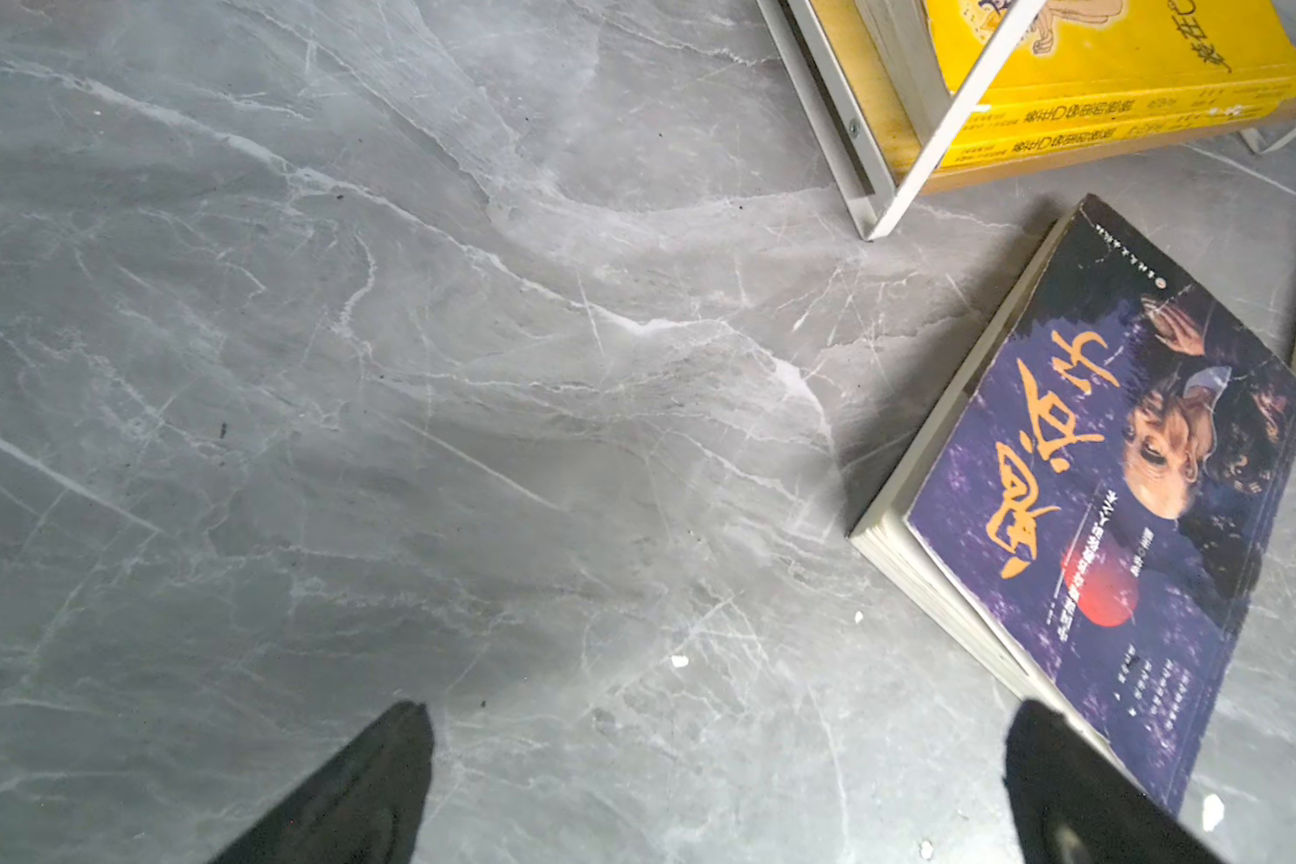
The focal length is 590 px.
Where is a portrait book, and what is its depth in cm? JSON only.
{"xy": [1067, 520], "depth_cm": 22.8}
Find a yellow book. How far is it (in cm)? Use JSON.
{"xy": [1154, 36], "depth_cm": 27.6}
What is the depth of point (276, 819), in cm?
6.9
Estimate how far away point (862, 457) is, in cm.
24.8
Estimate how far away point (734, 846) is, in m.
0.194
